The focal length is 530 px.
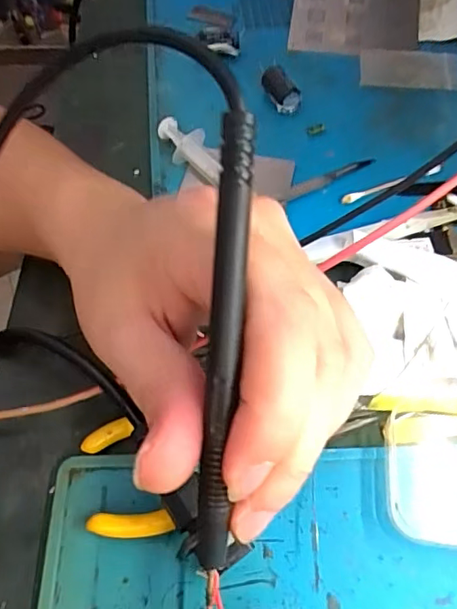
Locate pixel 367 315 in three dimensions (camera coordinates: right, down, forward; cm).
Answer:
(7.1, 0.6, 27.0)

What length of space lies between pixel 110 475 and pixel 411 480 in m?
0.133

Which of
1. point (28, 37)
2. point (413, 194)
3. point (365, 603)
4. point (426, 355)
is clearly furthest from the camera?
point (28, 37)

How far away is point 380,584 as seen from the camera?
20.3cm

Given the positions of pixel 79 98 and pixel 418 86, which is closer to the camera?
pixel 418 86

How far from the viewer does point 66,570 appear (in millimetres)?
204

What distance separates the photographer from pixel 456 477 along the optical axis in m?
0.228

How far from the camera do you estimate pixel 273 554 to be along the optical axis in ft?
0.688

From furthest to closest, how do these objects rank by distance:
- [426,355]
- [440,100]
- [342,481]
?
[440,100] > [426,355] > [342,481]

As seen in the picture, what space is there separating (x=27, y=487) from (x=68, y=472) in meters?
0.019

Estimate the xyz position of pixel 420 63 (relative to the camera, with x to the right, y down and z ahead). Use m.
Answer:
(0.143, -0.178, 0.410)

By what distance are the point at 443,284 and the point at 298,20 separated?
0.874 ft

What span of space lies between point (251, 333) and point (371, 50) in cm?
38.6

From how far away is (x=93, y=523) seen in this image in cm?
20.9

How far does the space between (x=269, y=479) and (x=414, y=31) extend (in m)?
0.415

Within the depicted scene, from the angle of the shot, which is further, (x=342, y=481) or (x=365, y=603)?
(x=342, y=481)

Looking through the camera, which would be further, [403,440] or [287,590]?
[403,440]

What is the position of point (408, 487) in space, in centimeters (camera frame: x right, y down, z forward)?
(7.9, 8.0, 22.4)

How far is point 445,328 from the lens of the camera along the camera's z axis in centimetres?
26.4

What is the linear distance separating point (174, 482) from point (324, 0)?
1.425 ft

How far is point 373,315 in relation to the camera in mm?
269

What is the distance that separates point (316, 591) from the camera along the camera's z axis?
0.660 ft

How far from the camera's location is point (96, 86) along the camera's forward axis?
1.431ft
